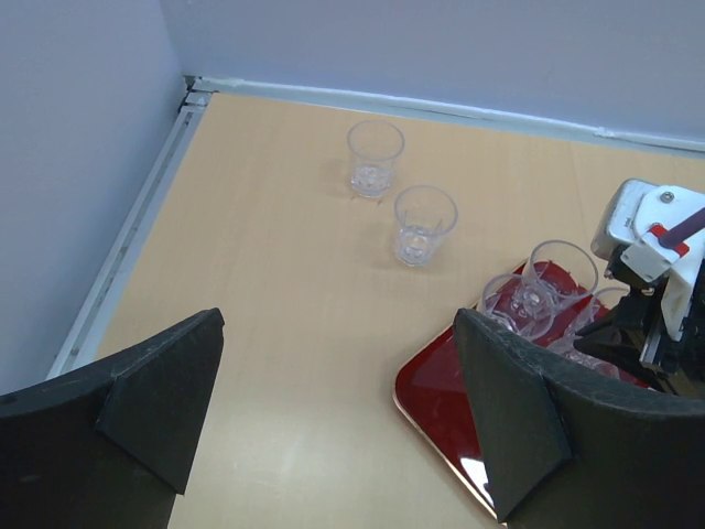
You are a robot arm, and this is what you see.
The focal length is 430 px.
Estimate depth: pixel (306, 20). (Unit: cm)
Maybe 55 centimeters.
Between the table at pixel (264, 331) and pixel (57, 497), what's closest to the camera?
Pixel (57, 497) is closest.
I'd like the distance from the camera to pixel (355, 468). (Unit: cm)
I'd estimate 37 centimeters.
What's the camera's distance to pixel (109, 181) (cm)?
Approximately 49 centimeters.
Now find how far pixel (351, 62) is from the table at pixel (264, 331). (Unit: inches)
It comes to 15 inches.
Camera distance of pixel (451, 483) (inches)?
14 inches from the camera.
